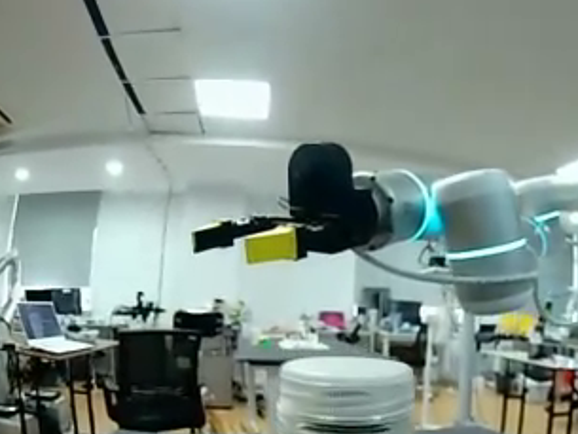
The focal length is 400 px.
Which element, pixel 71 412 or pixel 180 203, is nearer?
pixel 71 412

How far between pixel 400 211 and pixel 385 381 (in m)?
0.351

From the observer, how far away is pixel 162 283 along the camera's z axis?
3.351m

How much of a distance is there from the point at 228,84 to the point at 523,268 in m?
2.109

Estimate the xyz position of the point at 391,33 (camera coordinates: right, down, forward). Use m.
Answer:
(0.420, -0.899, 1.746)

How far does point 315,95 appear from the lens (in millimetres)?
2327

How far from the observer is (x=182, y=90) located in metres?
2.299

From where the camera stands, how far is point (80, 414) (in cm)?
238.6

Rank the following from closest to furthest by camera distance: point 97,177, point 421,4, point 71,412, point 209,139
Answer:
point 421,4 < point 71,412 < point 209,139 < point 97,177

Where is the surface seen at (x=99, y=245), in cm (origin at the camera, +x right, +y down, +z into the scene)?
(-175.5, 16.2, 340.5)

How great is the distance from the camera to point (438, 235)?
0.444 meters

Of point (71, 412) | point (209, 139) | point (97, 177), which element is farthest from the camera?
point (97, 177)

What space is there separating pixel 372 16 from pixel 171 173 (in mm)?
2145

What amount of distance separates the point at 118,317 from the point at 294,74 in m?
2.127

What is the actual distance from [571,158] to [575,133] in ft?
1.239

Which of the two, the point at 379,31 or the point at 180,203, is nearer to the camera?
the point at 379,31

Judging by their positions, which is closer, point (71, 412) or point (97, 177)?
point (71, 412)

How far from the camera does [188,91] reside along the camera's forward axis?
2320 millimetres

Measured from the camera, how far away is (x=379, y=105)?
7.721 feet

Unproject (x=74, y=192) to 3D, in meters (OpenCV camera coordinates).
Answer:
(-2.097, -0.344, 3.517)

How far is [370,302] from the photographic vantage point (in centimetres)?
378.8

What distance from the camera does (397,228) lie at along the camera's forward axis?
16.47 inches

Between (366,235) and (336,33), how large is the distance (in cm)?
168.6
